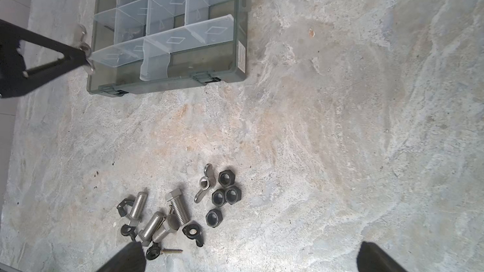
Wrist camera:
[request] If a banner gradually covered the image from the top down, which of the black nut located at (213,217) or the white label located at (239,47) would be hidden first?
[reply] the white label
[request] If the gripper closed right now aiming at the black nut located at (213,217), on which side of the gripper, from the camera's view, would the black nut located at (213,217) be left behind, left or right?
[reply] left
